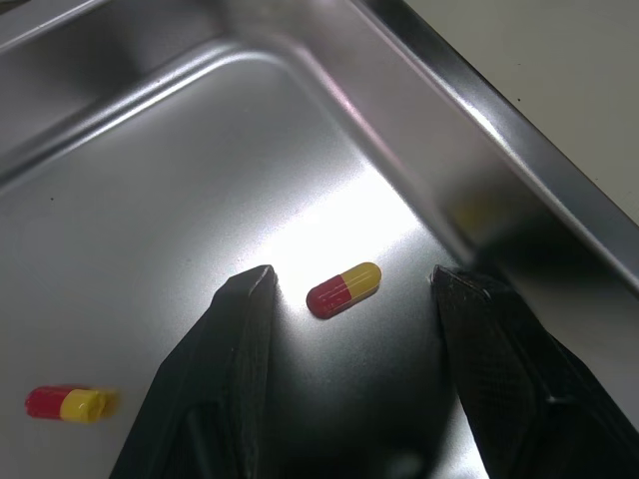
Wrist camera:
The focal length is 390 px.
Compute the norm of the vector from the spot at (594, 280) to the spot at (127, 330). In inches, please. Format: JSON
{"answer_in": 4.2}
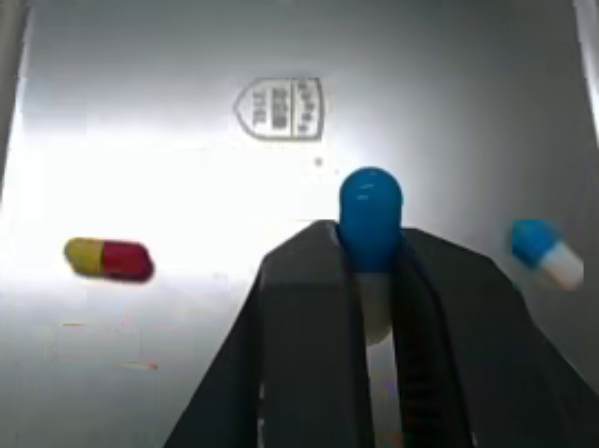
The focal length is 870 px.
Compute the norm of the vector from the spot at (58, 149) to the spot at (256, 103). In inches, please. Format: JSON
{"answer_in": 2.1}
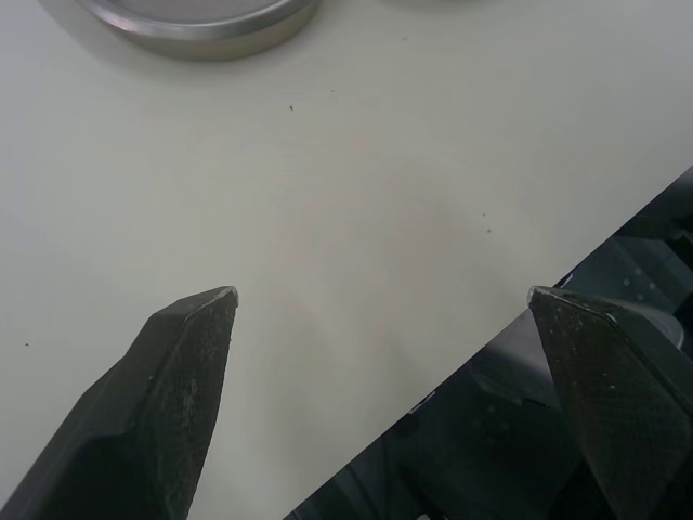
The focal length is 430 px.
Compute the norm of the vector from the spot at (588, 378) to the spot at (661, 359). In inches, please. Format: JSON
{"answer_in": 0.6}
